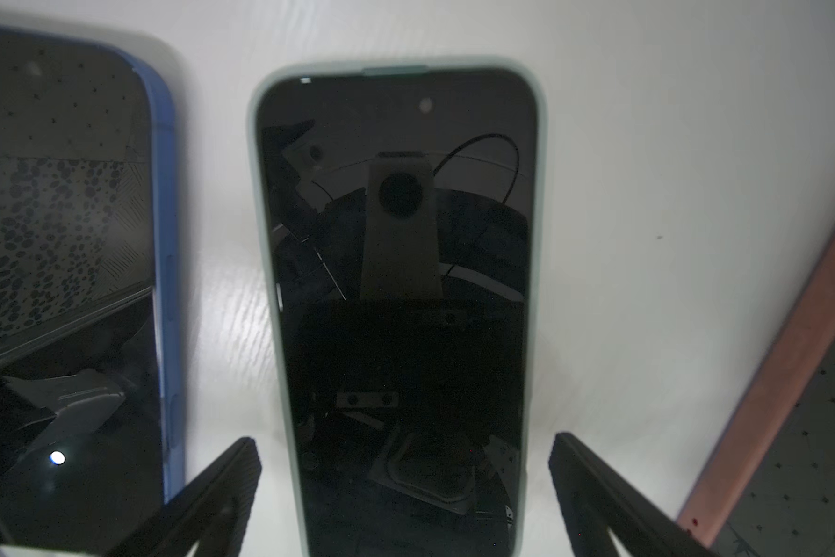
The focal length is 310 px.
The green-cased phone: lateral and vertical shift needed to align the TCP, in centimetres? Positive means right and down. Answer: [-0.3, -4.4]
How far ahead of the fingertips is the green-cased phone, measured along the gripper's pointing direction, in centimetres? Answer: 1.5
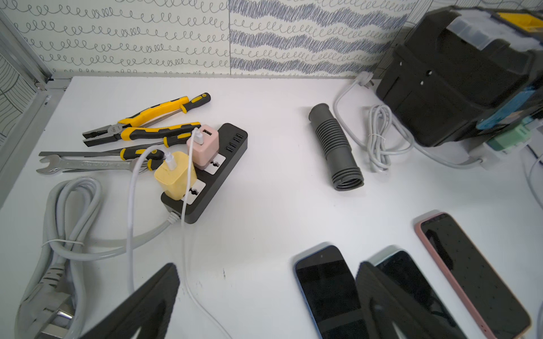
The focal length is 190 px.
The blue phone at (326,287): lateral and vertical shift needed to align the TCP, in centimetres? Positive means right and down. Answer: [7.3, 14.8]
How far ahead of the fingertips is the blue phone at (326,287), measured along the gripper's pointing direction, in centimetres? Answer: 8.6
